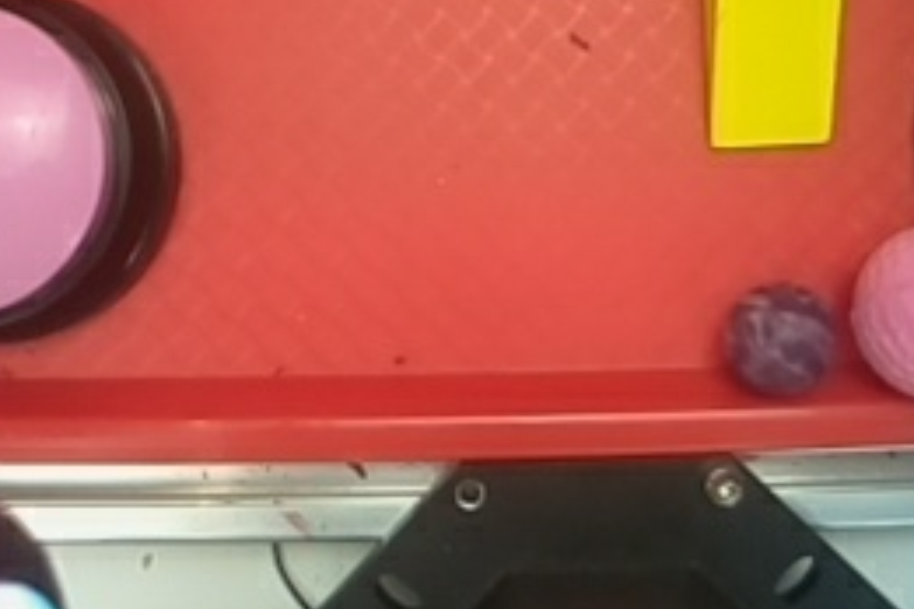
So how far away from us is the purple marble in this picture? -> about 10.3 inches
